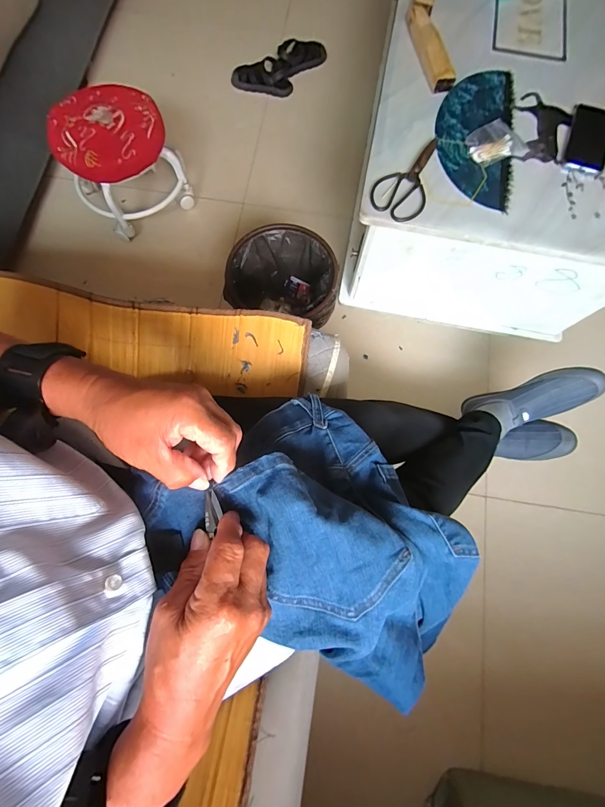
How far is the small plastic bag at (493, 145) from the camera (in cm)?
65.1
